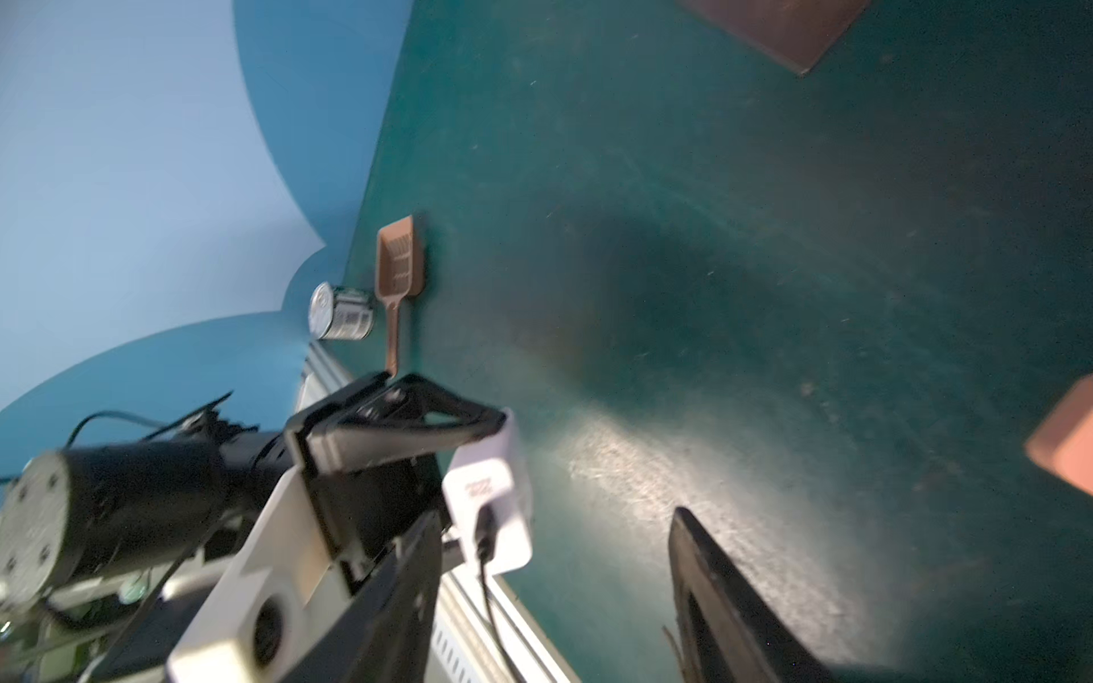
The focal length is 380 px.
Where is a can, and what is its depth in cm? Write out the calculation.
Pixel: (339, 314)
Endpoints: (309, 310), (373, 311)
Size in the image = √((373 − 309)² + (311 − 310)²) = 64 px
Actual size ≈ 9.2 cm
Distance from the camera = focal length × actual size / size in the image = 380 × 9.2 / 64 = 54.6 cm
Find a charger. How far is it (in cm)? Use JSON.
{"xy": [487, 470], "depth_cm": 16.3}
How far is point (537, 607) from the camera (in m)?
0.358
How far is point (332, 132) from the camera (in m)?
0.615
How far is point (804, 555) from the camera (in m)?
0.237
